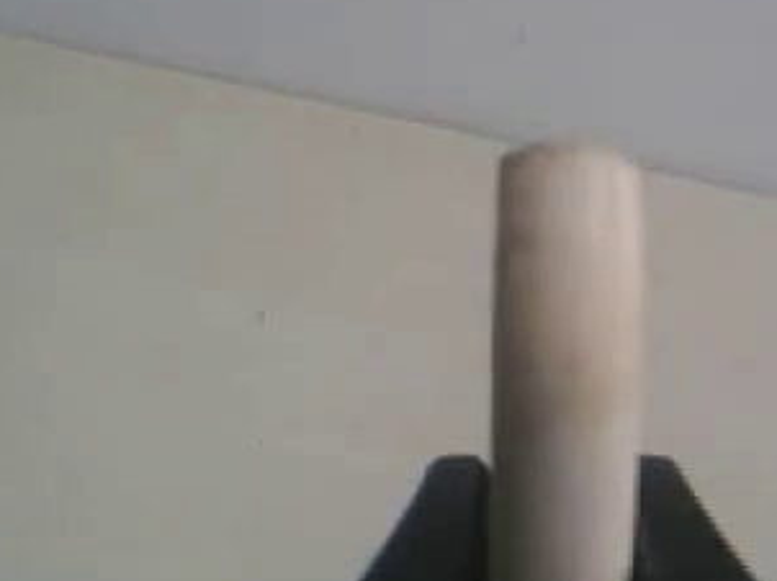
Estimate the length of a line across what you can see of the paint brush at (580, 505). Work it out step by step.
Real size ≈ 1.1 cm
Opposite edges: (489, 504), (636, 506)
Apparent size = √((636 − 489)² + (506 − 504)²) = 147 px
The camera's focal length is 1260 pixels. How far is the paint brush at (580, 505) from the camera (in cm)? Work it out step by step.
Distance from the camera = focal length × real size / apparent size = 1260 × 1.1 / 147 = 9.4 cm
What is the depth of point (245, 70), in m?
0.477
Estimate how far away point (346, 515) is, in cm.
32.6
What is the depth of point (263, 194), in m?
0.430
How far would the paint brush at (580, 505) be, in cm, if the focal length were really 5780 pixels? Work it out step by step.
Distance from the camera = focal length × real size / apparent size = 5780 × 1.1 / 147 = 43.3 cm
